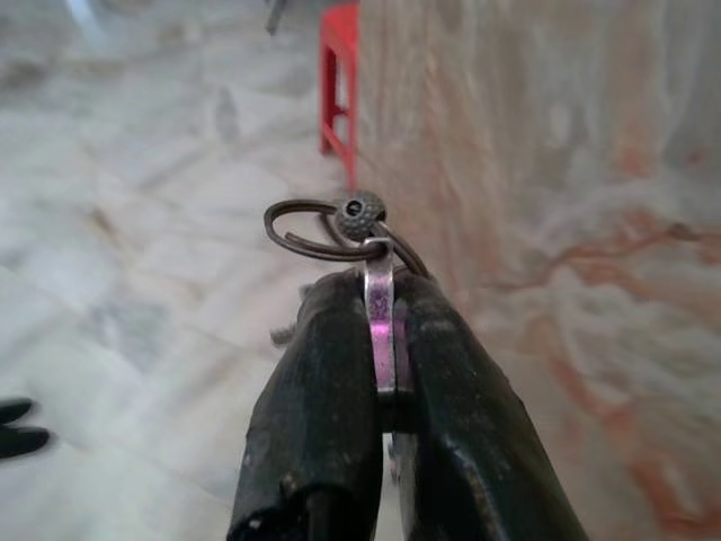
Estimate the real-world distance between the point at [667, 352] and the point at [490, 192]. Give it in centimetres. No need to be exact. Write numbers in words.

eighteen centimetres

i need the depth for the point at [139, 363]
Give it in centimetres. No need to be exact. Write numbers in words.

one hundred one centimetres

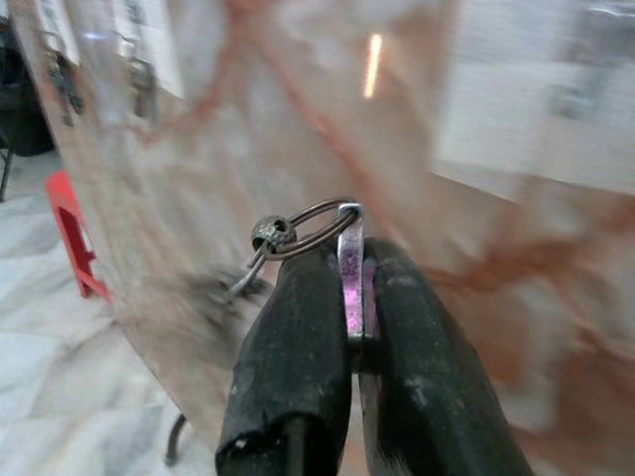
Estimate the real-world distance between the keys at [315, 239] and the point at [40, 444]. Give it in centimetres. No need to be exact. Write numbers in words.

one hundred seventeen centimetres

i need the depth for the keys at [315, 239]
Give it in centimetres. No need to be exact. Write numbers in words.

nine centimetres

